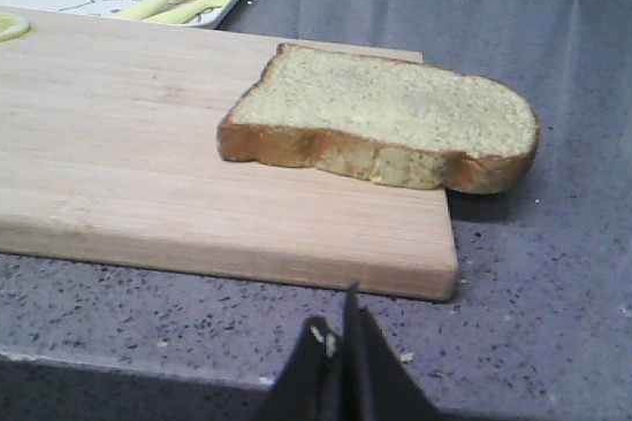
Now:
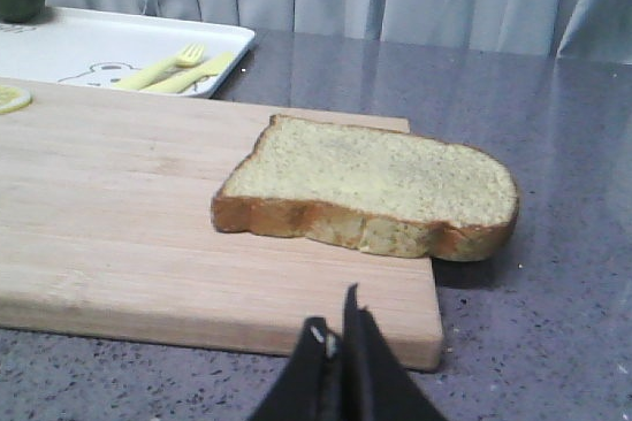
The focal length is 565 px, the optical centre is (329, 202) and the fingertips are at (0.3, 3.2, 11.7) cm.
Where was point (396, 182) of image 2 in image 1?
[411, 112]
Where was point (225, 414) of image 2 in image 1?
[233, 339]
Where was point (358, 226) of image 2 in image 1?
[370, 155]
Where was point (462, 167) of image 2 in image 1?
[480, 99]
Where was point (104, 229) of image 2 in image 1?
[106, 156]
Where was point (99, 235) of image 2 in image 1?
[101, 161]
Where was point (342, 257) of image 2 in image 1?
[353, 187]
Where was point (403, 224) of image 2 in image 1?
[418, 154]
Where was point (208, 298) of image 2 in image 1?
[216, 225]
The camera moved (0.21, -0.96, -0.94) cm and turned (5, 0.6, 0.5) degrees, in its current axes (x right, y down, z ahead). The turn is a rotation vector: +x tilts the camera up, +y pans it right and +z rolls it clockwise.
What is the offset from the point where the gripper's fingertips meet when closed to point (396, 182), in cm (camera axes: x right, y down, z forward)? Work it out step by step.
Same point in image 1: (411, 112)
Lens distortion: small
Without the rotation = (411, 112) rotated by (-5, -0.6, -0.5) degrees = (404, 161)
Shift in y = 161 − 182 = -21 px
Pixels from centre = 161 − 202 = -41 px
Depth = (focal length × move down − pixels from centre × move ahead) ÷ shift = (565 × (-0.96) − (-41) × (-0.94)) ÷ (-21) = (-542.4 − 38.54) ÷ (-21) = -580.94 ÷ (-21) = 27.7 cm
Right of the camera = (x − centre x) × depth ÷ focal length = (396 − 329) × 27.7 ÷ 565 = 3.3 cm
Down from the camera = (y − centre y) × depth ÷ focal length = (182 − 202) × 27.7 ÷ 565 = -1.0 cm
From the fingertips = (right, down, depth) − fingertips = (3.3, -1.0, 27.7) − (0.3, 3.2, 11.7) = (3.0, -4.2, 16.0) cm
Is that point where the fingertips would close? no
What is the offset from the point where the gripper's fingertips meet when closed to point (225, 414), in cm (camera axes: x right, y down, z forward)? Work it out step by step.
Same point in image 1: (233, 339)
Lens distortion: small
Without the rotation = (233, 339) rotated by (-5, -0.6, -0.5) degrees = (226, 394)
Shift in y = 394 − 414 = -20 px
Pixels from centre = 394 − 202 = 192 px
Depth = (focal length × move down − pixels from centre × move ahead) ÷ shift = (565 × (-0.96) − 192 × (-0.94)) ÷ (-20) = (-542.4 − (-180.48)) ÷ (-20) = -361.92 ÷ (-20) = 18.1 cm
Right of the camera = (x − centre x) × depth ÷ focal length = (225 − 329) × 18.1 ÷ 565 = -3.3 cm
Down from the camera = (y − centre y) × depth ÷ focal length = (414 − 202) × 18.1 ÷ 565 = 6.8 cm
From the fingertips = (right, down, depth) − fingertips = (-3.3, 6.8, 18.1) − (0.3, 3.2, 11.7) = (-3.6, 3.6, 6.4) cm
Is that point where the fingertips would close? no
